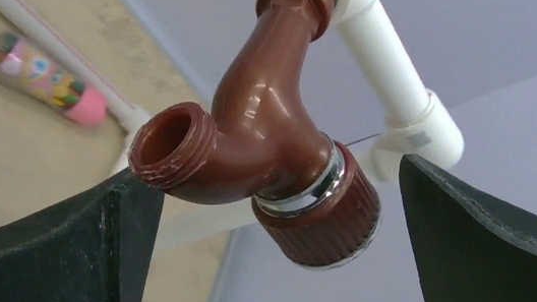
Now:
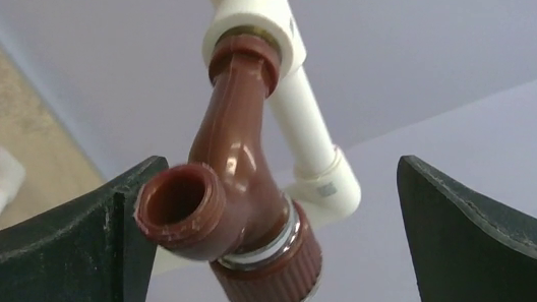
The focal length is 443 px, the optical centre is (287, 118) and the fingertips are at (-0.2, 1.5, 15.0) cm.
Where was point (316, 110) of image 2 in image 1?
[403, 54]
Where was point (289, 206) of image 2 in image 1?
[331, 150]
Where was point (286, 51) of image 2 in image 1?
out of view
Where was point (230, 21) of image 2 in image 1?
out of view
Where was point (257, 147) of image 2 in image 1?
[291, 87]
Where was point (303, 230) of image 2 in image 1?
[349, 175]
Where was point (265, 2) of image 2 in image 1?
out of view
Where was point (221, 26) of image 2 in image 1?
out of view
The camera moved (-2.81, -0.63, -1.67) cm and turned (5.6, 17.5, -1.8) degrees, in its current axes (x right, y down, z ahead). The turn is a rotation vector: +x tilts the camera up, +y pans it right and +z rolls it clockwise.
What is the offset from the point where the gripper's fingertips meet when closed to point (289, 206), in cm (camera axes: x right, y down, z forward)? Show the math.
Same point in image 1: (331, 150)
Lens distortion: small
Without the rotation = (331, 150) rotated by (-5.6, -17.5, 1.8) degrees = (192, 194)
Shift in x = 192 − 289 = -97 px
Pixels from centre = 192 − 287 = -95 px
Depth = (focal length × move right − pixels from centre × move ahead) ÷ shift = (443 × (-2.81) − (-95) × (-1.67)) ÷ (-97) = (-1244.83 − 158.65) ÷ (-97) = -1403.48 ÷ (-97) = 14.5 cm
Right of the camera = (x − centre x) × depth ÷ focal length = (289 − 287) × 14.5 ÷ 443 = 0.1 cm
Down from the camera = (y − centre y) × depth ÷ focal length = (206 − 118) × 14.5 ÷ 443 = 2.9 cm
From the fingertips = (right, down, depth) − fingertips = (0.1, 2.9, 14.5) − (-0.2, 1.5, 15.0) = (0.3, 1.4, -0.5) cm
Between the fingers? yes
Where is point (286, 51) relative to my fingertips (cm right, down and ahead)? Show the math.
Same point in image 1: out of view, so can't triangulate
Depth by eye ≈ 18.0 cm
Right of the camera = (x − centre x) × depth ÷ focal length = (286 − 287) × 18.0 ÷ 443 = 0.0 cm
Down from the camera = (y − centre y) × depth ÷ focal length = (51 − 118) × 18.0 ÷ 443 = -2.7 cm
From the fingertips = (right, down, depth) − fingertips = (0.0, -2.7, 18.0) − (-0.2, 1.5, 15.0) = (0.2, -4.2, 3.0) cm
Between the fingers? no
